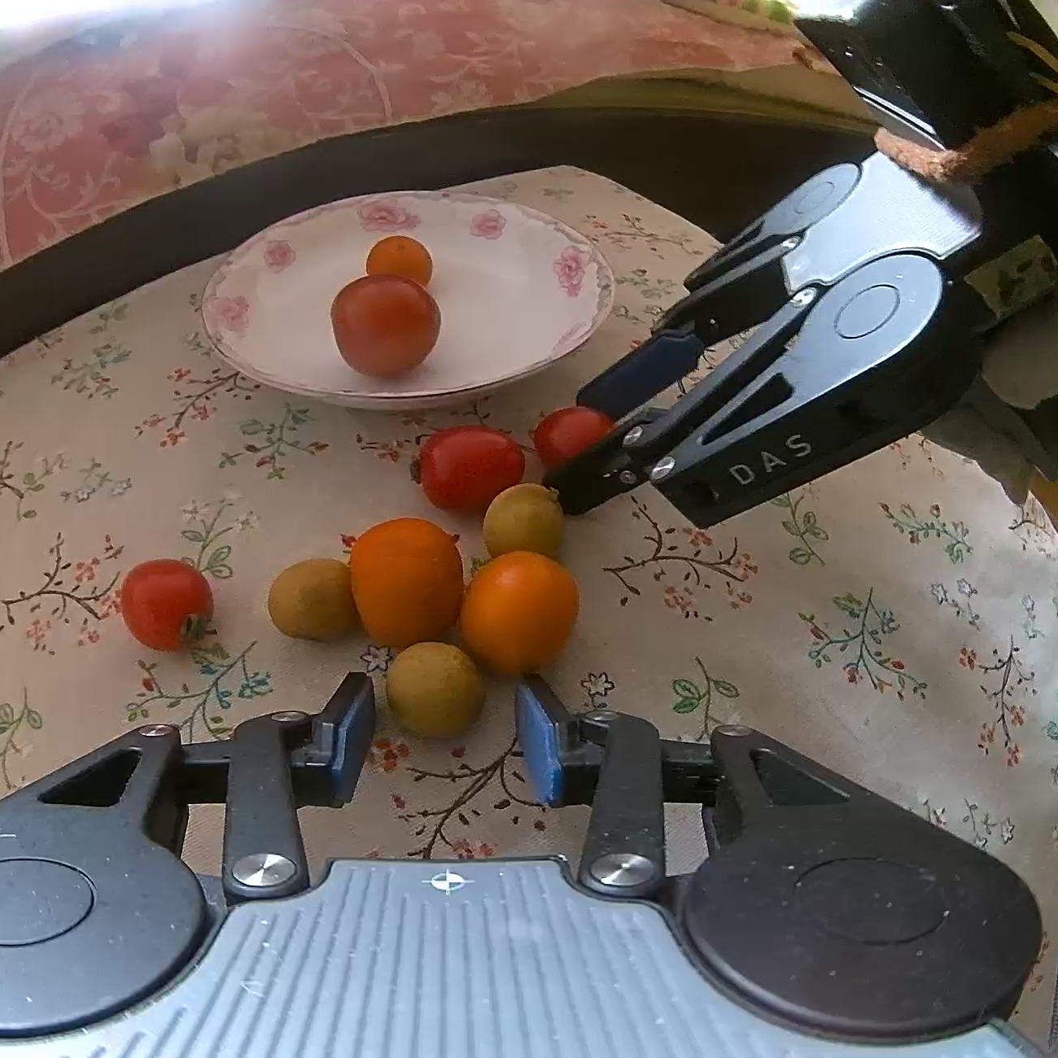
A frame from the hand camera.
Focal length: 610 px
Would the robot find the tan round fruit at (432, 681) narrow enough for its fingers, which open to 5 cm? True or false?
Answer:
True.
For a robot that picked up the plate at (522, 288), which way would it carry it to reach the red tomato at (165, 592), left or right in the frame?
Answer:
left
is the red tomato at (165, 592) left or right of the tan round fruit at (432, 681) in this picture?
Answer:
left
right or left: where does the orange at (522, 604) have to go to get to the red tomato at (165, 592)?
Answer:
left
